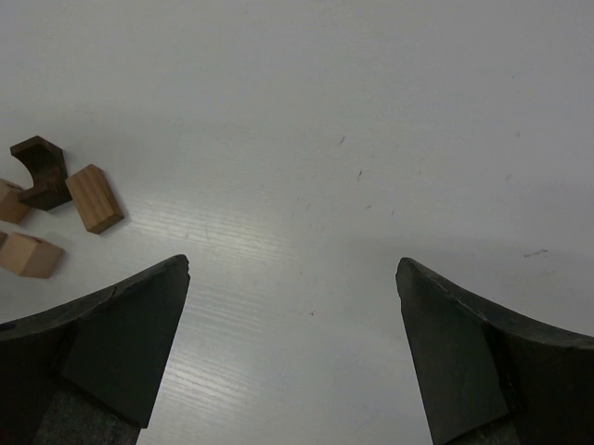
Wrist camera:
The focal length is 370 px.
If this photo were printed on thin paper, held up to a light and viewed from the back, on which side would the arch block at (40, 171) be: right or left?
right

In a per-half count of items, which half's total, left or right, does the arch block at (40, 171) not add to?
right

